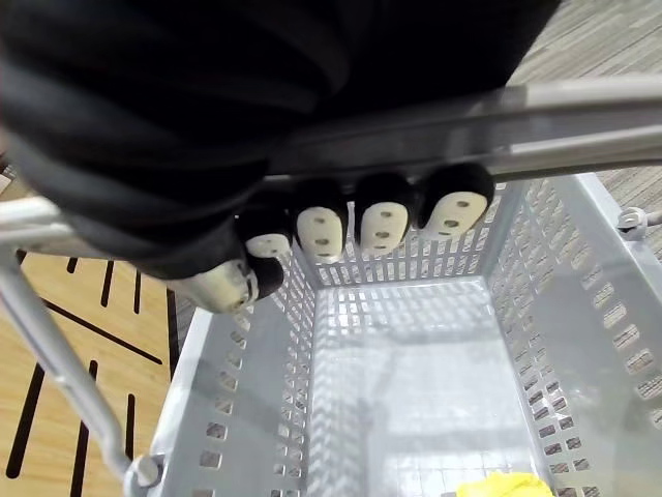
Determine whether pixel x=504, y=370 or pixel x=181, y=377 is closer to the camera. pixel x=181, y=377
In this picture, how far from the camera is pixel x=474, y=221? roughly 3.4 inches
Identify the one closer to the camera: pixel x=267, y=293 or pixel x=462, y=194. pixel x=462, y=194
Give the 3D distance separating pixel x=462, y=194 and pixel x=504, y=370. roughly 12.6 inches
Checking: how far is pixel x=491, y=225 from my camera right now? roughly 12.3 inches
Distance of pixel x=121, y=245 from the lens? roughly 2.4 inches
